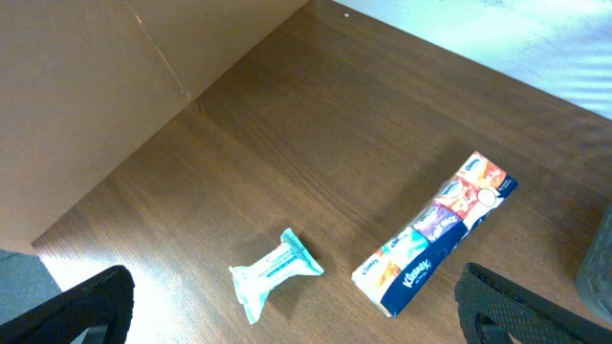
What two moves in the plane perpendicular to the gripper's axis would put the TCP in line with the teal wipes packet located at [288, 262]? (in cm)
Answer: 2.6 left and 23.3 down
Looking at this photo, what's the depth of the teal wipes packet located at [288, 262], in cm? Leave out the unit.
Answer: 43.7
